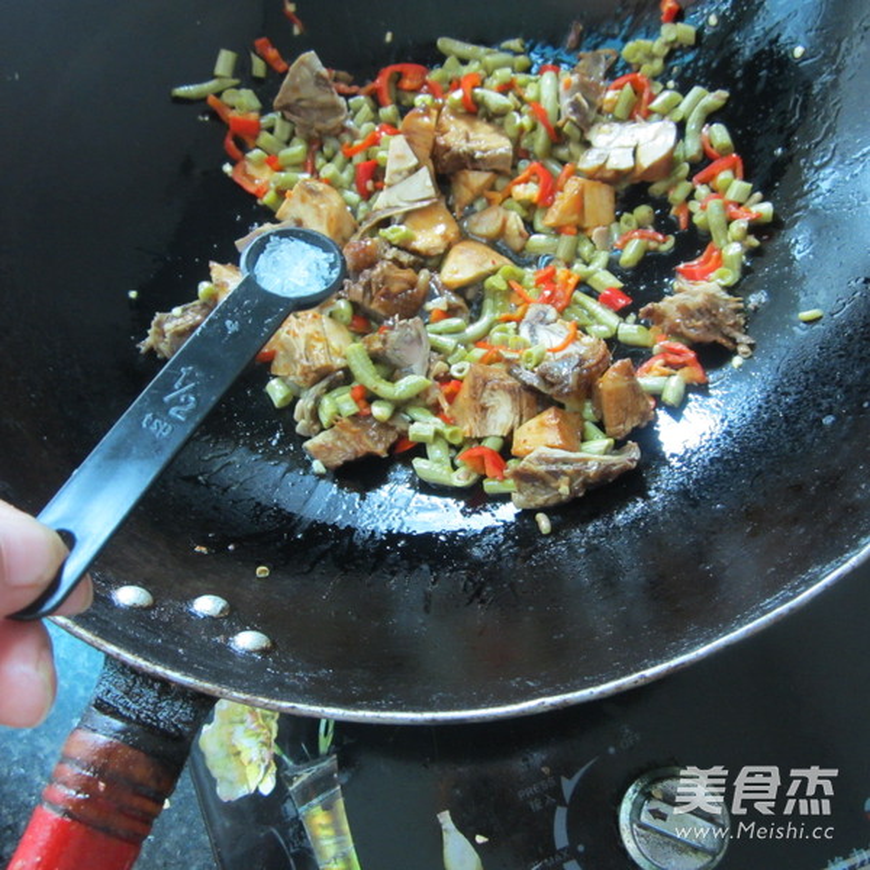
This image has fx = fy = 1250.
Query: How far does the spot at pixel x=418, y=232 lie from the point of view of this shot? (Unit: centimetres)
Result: 38.5
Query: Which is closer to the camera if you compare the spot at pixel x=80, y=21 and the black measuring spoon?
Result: black measuring spoon
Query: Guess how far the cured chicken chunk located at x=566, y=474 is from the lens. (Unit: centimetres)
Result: 32.7
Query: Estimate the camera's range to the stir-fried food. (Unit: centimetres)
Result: 38.0
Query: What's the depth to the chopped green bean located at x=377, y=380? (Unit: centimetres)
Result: 35.8
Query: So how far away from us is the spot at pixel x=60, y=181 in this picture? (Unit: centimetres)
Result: 36.0
